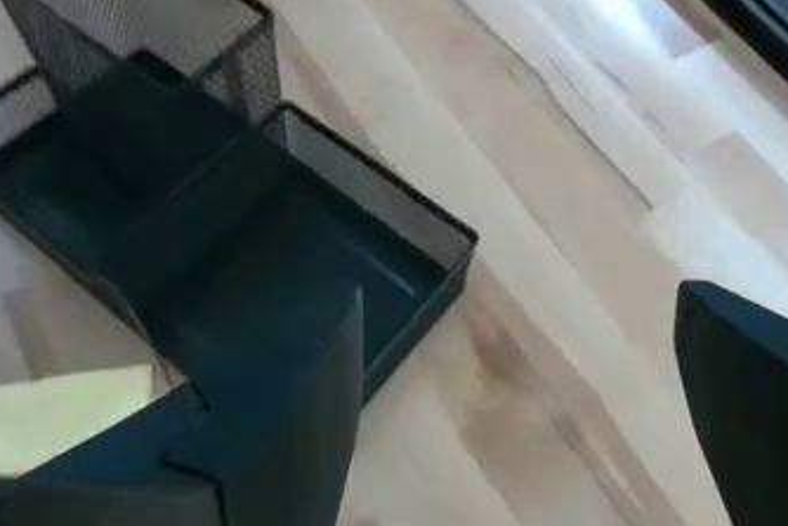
Query: Work out how far the gripper fingertips are from the organizer @ column 201, row 204.
Options: 232 mm | 56 mm | 114 mm
Result: 232 mm
